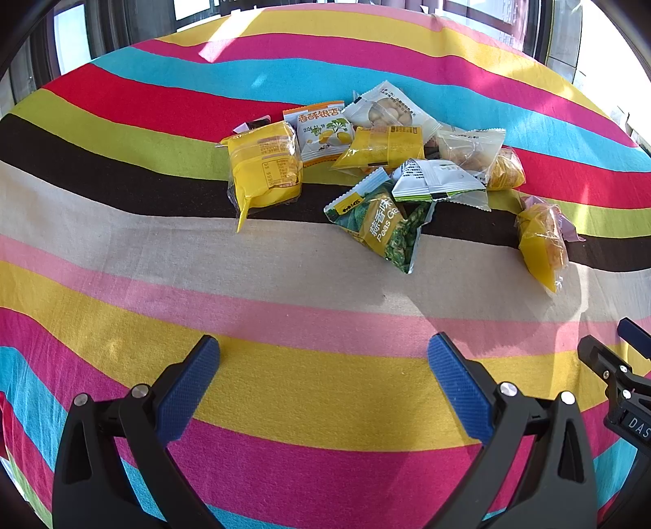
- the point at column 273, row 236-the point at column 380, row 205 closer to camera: The point at column 380, row 205
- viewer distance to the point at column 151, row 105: 17.5 cm
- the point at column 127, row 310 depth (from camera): 12.3 cm
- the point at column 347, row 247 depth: 15.1 cm
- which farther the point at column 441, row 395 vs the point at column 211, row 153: The point at column 211, row 153
